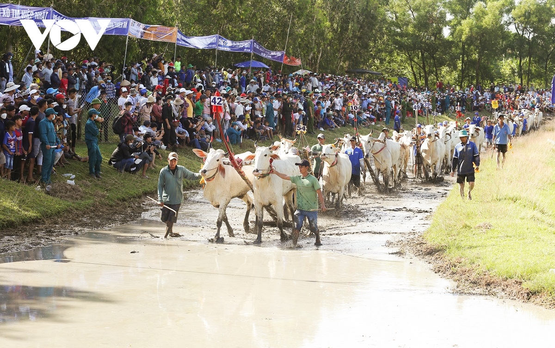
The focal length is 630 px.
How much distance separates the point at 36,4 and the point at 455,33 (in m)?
48.2

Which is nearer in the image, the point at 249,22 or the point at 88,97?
the point at 88,97

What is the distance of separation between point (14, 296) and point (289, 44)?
33.8 meters

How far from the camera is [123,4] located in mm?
27891

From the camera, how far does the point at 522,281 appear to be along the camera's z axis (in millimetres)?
9414

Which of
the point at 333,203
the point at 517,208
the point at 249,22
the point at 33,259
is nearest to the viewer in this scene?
the point at 33,259

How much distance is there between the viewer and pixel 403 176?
23609mm

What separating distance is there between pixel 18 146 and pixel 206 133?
31.5 ft

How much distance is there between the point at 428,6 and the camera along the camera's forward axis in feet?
206

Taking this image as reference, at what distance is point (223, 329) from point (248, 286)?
1.94 metres

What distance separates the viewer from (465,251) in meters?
11.2

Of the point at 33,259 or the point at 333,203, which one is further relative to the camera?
the point at 333,203

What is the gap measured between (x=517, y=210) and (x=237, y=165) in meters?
6.20

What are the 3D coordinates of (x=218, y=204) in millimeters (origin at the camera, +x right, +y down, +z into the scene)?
(-1215, 629, 13188)

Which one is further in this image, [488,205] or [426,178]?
[426,178]

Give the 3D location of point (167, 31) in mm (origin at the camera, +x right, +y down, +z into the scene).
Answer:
(-4006, -5165, 23062)

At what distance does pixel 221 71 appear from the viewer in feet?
100

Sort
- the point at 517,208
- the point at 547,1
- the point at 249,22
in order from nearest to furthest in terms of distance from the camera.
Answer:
the point at 517,208
the point at 249,22
the point at 547,1

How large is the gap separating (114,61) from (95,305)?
20825 mm

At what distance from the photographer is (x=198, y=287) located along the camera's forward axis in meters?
9.55

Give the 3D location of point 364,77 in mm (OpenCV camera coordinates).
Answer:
(7702, -8560, 56094)

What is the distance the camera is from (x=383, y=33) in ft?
183

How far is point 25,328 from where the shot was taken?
24.4 ft
